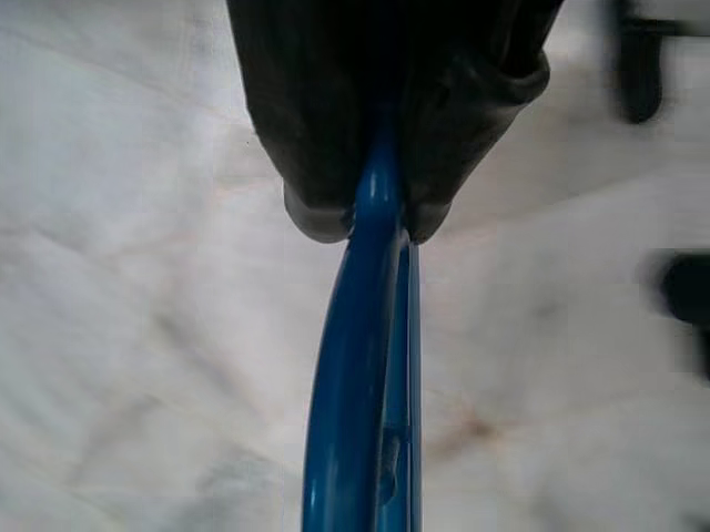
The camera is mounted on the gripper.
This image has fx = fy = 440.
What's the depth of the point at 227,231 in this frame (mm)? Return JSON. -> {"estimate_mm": 625}
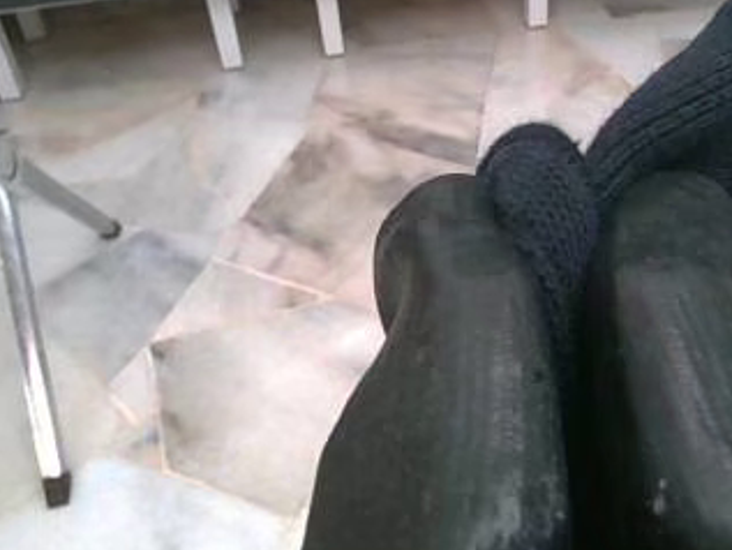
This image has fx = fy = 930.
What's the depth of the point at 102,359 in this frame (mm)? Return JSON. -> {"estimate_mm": 1183}
